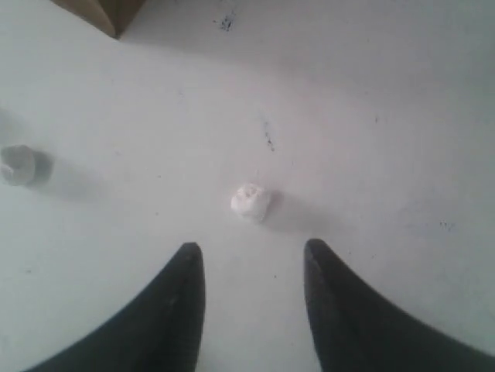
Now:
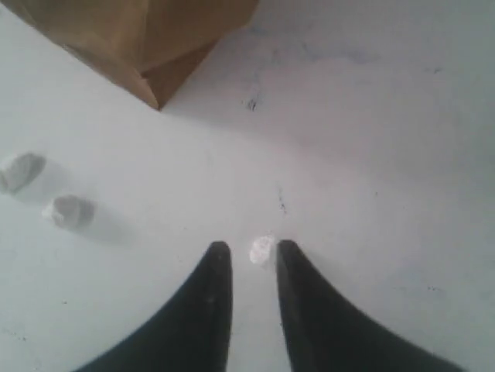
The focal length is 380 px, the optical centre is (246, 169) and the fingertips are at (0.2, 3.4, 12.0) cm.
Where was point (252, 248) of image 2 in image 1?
[235, 195]
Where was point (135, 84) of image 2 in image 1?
[89, 7]
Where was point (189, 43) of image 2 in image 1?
out of view
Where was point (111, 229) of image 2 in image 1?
[73, 184]
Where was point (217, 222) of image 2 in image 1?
[194, 169]
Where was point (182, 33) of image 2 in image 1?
out of view
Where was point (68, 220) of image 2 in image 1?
[19, 174]
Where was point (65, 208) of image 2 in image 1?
[15, 161]
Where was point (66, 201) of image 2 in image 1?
[17, 153]
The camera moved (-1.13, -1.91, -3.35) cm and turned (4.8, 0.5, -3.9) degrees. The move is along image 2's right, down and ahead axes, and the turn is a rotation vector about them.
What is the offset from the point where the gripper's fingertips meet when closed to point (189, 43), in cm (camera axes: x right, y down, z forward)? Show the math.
Match in image 1: out of view, so can't triangulate
Depth by eye ≈ 21.2 cm
Right of the camera = (x - centre x) · depth / focal length = (189 - 246) · 21.2 / 380 = -3.2 cm
Down from the camera = (y - centre y) · depth / focal length = (43 - 169) · 21.2 / 380 = -7.0 cm
From the fingertips = (right, down, depth) - fingertips = (-3.2, -7.0, 21.2) - (0.2, 3.4, 12.0) = (-3.4, -10.4, 9.2) cm
Between the fingers? no
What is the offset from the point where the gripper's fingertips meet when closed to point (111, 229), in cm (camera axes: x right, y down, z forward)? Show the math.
Match in image 1: (73, 184)
Lens distortion: small
Without the rotation = (73, 184) rotated by (-4.8, -0.5, 3.9) degrees = (66, 204)
Shift in x = 66 - 111 = -45 px
Pixels from centre = 66 - 246 = -180 px
Depth = (focal length · move right - pixels from centre · move ahead) / shift = (380 · (-1.13) - (-180) · (-3.35)) / (-45) = (-429.4 - 603) / (-45) = -1032.4 / (-45) = 22.9 cm
Right of the camera = (x - centre x) · depth / focal length = (111 - 246) · 22.9 / 380 = -8.1 cm
Down from the camera = (y - centre y) · depth / focal length = (229 - 169) · 22.9 / 380 = 3.6 cm
From the fingertips = (right, down, depth) - fingertips = (-8.1, 3.6, 22.9) - (0.2, 3.4, 12.0) = (-8.3, 0.2, 10.9) cm
Between the fingers? no
